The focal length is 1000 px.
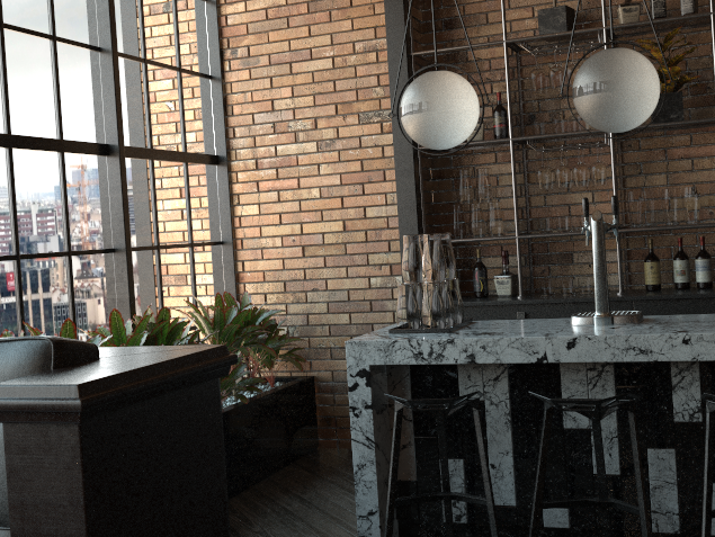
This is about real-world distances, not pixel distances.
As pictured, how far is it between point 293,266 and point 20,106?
2175mm

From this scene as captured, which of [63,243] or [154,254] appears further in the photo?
[154,254]

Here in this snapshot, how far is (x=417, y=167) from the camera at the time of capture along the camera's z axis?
606 centimetres

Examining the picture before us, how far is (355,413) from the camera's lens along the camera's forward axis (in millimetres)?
4137

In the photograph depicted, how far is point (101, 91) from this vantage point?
17.3 ft

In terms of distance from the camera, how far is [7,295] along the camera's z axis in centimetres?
451

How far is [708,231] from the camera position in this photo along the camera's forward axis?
5.83m

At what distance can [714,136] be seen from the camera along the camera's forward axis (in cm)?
579

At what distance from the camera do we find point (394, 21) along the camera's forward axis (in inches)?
236

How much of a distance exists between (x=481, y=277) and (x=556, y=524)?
2.19m

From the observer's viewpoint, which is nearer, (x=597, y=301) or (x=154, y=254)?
(x=597, y=301)

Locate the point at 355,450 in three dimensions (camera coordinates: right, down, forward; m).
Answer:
(-0.01, 0.75, 4.15)

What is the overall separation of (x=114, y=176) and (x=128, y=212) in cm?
21

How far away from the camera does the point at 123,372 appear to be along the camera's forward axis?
153 centimetres

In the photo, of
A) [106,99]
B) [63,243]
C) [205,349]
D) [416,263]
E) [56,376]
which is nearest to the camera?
[56,376]

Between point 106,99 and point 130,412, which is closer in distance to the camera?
point 130,412

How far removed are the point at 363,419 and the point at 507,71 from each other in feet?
8.48

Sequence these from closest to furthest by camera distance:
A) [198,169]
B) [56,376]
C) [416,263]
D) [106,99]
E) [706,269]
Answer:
[56,376]
[416,263]
[106,99]
[706,269]
[198,169]

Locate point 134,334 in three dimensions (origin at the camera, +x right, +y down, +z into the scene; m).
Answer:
(-1.01, 0.30, 4.52)

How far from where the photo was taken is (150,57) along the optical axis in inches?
226

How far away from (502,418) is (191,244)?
8.64ft

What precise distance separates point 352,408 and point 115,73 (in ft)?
7.67

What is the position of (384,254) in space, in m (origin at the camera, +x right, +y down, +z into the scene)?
(0.16, -0.08, 6.10)
